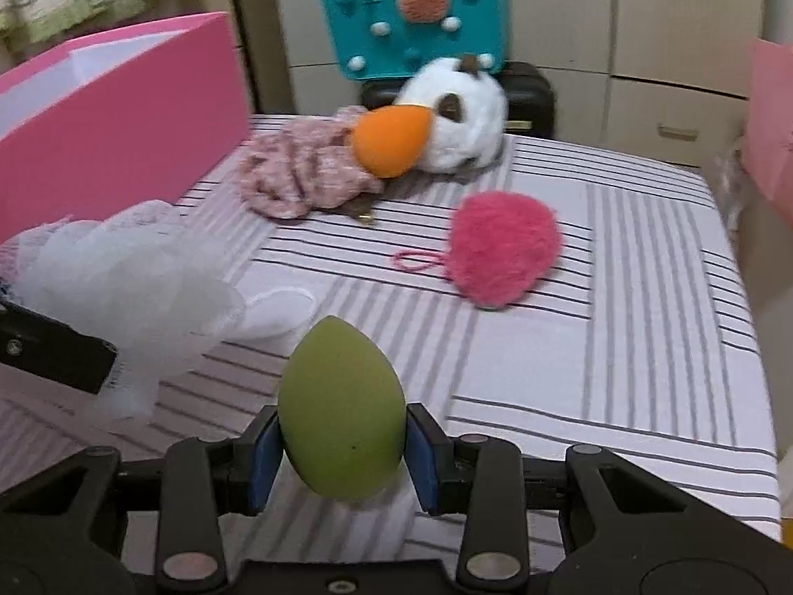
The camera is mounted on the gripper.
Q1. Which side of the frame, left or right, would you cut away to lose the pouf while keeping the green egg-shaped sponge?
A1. Left.

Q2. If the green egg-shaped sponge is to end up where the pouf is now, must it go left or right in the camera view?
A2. Left.

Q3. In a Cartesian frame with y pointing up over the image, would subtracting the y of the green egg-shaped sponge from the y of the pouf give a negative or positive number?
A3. Positive.

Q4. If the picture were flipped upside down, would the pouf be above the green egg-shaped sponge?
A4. No.

